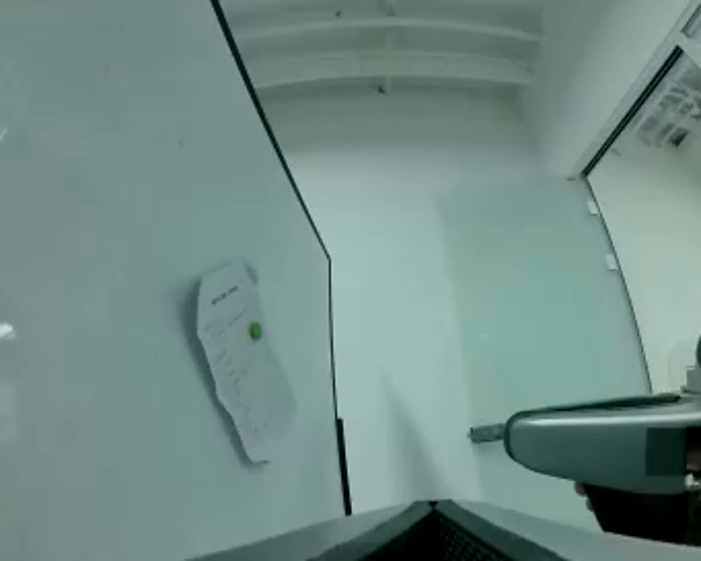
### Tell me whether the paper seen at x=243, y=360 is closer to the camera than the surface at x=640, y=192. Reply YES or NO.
YES

